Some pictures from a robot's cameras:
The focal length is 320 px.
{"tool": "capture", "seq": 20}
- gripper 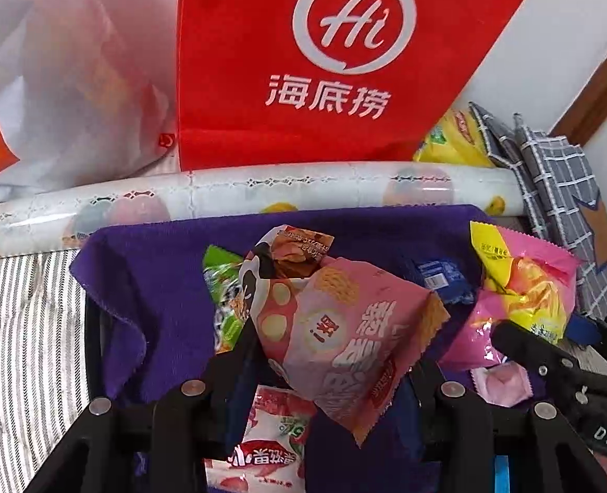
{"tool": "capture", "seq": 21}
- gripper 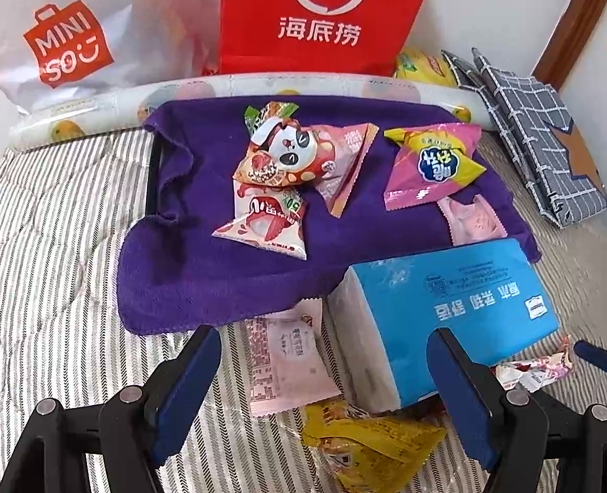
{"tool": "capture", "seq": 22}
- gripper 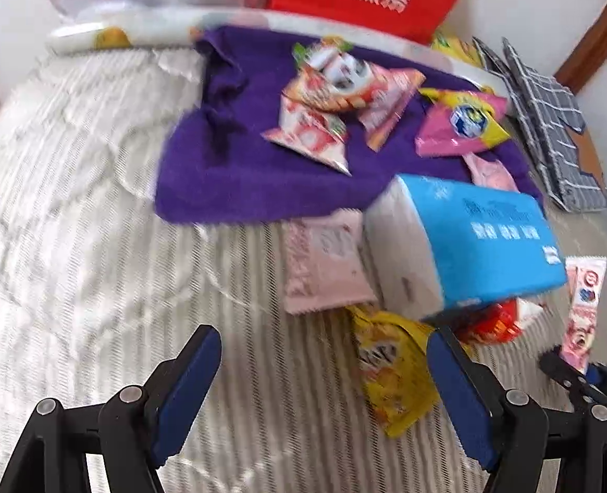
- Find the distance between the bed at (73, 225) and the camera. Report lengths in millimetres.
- About 174 mm
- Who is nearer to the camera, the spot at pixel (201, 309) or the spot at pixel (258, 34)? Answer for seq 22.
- The spot at pixel (201, 309)
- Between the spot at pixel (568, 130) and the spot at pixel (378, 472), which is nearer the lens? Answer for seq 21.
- The spot at pixel (378, 472)
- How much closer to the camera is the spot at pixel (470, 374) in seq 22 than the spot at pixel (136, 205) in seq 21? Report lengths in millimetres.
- 173 mm
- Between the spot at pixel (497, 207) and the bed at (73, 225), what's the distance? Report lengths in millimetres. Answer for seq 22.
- About 290 mm
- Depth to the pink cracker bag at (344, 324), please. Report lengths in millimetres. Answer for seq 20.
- About 89 mm
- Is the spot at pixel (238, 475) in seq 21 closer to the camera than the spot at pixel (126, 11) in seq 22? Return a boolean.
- True
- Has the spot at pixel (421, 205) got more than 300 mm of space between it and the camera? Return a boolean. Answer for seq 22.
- False
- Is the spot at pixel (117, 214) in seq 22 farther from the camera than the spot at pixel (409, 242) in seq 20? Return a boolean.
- False
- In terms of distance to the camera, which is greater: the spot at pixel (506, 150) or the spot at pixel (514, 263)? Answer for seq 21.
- The spot at pixel (506, 150)
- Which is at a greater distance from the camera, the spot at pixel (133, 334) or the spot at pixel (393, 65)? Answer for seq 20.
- The spot at pixel (393, 65)
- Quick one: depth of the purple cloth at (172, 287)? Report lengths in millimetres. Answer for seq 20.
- About 202 mm
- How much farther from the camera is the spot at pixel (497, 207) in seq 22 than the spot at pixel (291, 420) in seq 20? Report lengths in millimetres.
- 39 mm
